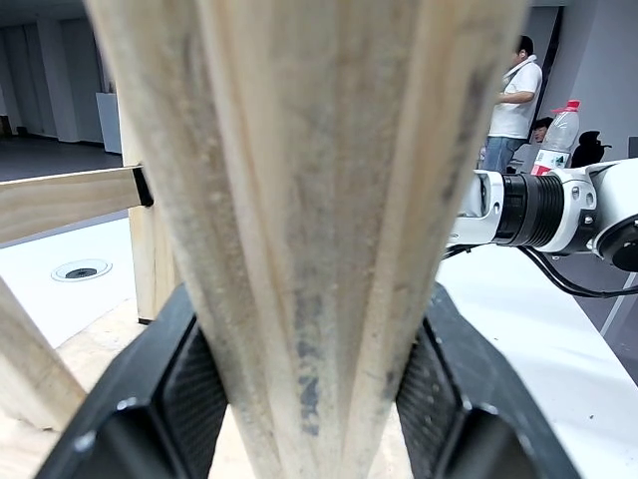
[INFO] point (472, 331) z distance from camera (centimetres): 7.3
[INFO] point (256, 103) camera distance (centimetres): 6.3
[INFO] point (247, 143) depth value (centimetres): 6.8
